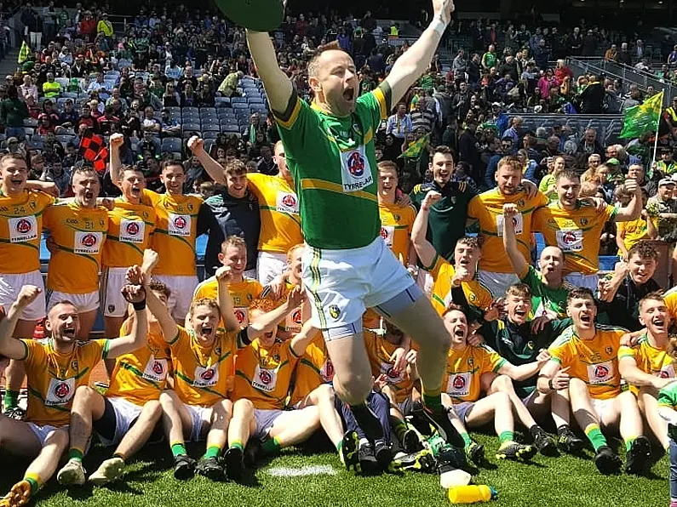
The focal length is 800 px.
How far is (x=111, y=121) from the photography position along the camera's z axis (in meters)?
14.2

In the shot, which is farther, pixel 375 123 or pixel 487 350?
pixel 487 350

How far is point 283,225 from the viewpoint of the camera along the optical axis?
249 inches

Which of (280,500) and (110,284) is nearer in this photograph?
(280,500)

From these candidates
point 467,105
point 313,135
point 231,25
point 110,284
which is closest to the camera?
point 313,135

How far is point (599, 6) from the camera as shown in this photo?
2991 cm

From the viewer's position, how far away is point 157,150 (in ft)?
46.6

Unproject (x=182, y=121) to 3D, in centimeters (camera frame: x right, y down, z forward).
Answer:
(-315, -268, 1612)

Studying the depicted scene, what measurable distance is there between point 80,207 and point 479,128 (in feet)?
35.1

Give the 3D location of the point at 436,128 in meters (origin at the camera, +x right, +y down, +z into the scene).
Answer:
(1.89, -2.42, 15.36)

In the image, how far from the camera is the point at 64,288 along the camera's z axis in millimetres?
6145

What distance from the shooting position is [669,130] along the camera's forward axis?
14938 millimetres

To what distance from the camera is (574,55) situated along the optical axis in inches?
944

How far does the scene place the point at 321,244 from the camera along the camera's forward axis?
3.82m

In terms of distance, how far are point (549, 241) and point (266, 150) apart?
7227 millimetres

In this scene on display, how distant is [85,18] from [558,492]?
66.1 ft

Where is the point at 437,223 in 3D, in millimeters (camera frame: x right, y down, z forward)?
(817, -250, 6590)

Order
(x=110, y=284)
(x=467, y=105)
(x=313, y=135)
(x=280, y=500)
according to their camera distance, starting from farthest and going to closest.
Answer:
(x=467, y=105) → (x=110, y=284) → (x=280, y=500) → (x=313, y=135)

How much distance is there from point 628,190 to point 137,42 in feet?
54.3

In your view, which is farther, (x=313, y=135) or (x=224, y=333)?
(x=224, y=333)

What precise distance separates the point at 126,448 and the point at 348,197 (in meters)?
2.24

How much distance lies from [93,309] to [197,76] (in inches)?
525

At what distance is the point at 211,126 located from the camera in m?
16.3
